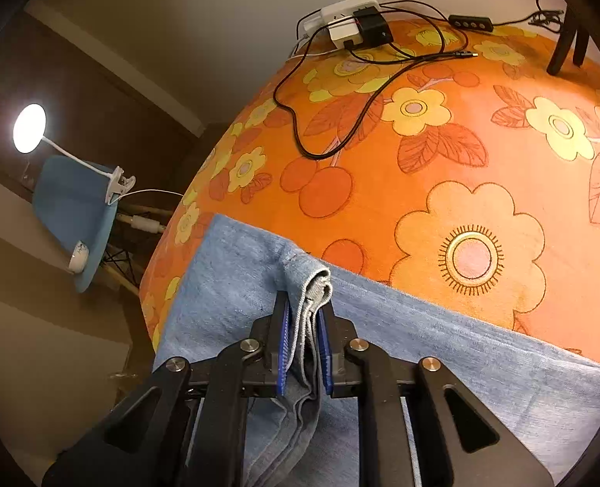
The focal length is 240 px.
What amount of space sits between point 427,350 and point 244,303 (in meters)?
0.116

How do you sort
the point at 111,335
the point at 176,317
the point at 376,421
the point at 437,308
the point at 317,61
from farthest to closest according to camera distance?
the point at 111,335 → the point at 317,61 → the point at 176,317 → the point at 437,308 → the point at 376,421

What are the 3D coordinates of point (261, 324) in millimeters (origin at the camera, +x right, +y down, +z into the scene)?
(-17, 35, 96)

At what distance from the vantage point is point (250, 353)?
7.5 centimetres

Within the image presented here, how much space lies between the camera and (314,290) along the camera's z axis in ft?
0.370

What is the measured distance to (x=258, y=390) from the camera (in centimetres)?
6.6

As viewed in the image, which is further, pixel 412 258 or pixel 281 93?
pixel 281 93

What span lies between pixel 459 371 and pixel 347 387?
0.071 meters

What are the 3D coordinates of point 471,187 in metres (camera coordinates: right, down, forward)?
(0.114, -0.036, 0.125)

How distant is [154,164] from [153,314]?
135.4cm

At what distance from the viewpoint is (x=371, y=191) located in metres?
0.168

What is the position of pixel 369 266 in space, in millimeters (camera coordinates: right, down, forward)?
(45, 15, 148)

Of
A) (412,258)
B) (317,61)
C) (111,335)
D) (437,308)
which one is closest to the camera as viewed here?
(437,308)

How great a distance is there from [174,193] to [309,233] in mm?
1414

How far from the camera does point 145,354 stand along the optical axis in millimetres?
959

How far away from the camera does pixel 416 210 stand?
0.143 meters

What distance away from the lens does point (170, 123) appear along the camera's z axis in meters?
1.221

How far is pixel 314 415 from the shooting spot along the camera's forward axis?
0.367 ft

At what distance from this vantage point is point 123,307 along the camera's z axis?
1238 mm

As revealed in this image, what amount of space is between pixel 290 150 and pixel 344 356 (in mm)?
215

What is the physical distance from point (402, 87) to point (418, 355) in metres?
0.238

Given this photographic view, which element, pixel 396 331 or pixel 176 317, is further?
pixel 176 317

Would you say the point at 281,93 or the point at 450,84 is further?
the point at 281,93
